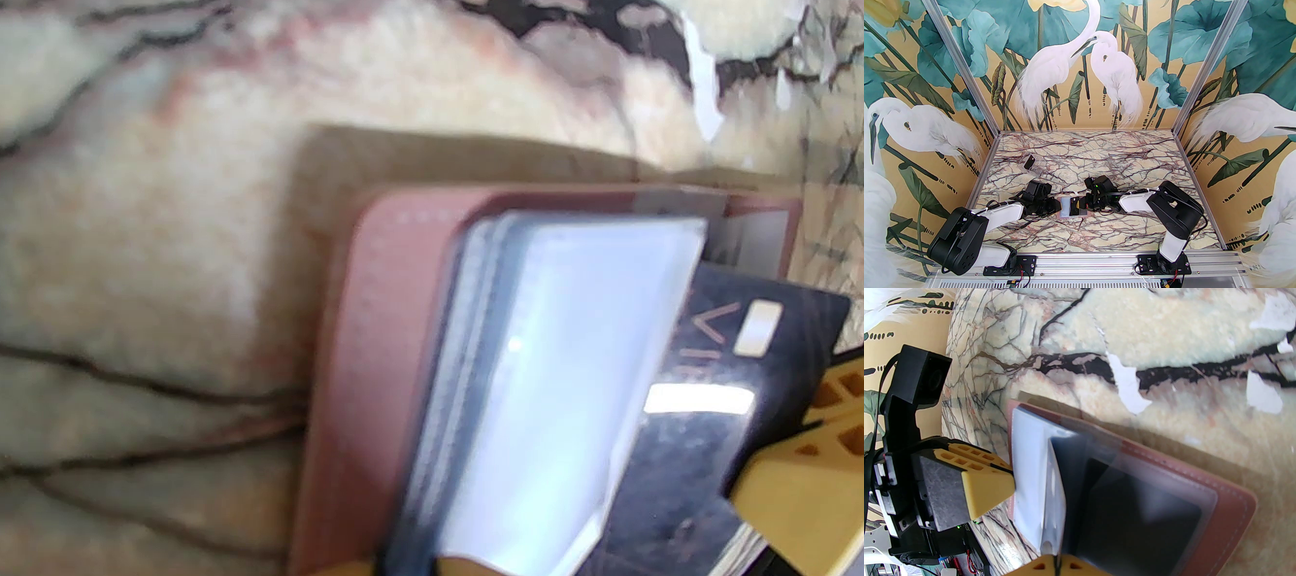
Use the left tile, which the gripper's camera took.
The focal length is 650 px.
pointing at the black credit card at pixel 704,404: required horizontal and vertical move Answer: In the plane normal to the approach direction, the tool must move to align with the black credit card at pixel 704,404 by 6.4 centimetres to the right and 0.6 centimetres up.
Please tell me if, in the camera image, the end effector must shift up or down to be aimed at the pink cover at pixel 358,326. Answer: In the wrist camera image, pointing straight at the pink cover at pixel 358,326 requires the gripper to move up.
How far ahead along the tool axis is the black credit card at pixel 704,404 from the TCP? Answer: The gripper's remaining advance to be level with the black credit card at pixel 704,404 is 2.5 centimetres.
